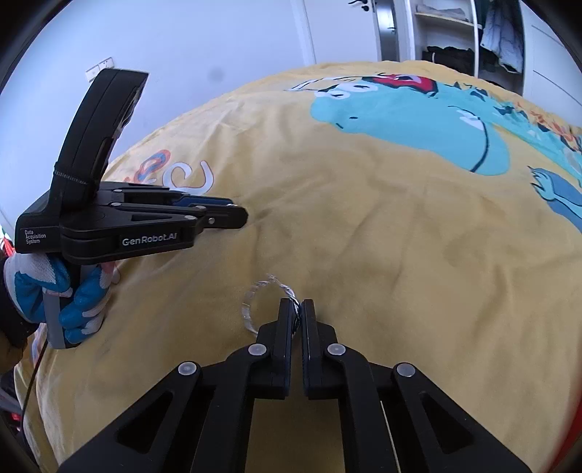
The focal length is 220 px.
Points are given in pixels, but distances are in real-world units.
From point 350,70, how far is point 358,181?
683 mm

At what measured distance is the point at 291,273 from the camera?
0.455 ft

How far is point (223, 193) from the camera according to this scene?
20.4 cm

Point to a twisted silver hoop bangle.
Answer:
[258,295]

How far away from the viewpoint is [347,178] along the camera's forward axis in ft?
0.586

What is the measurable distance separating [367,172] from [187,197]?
15.4 centimetres

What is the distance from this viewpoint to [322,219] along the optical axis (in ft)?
0.521

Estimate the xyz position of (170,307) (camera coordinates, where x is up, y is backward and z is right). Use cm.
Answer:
(-4.2, -13.7, -8.9)

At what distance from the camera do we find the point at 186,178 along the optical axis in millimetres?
233

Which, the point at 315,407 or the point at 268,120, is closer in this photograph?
the point at 315,407

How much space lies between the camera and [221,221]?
16.1 centimetres

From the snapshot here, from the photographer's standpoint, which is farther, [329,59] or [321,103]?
[329,59]

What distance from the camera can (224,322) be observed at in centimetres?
12.7

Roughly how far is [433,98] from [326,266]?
42.1 cm

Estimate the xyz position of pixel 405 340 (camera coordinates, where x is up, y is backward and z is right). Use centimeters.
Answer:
(-4.8, -10.0, 5.7)

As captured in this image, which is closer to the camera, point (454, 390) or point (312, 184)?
point (454, 390)

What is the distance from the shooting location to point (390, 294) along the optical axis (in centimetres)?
11.6

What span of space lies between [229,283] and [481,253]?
0.174 m
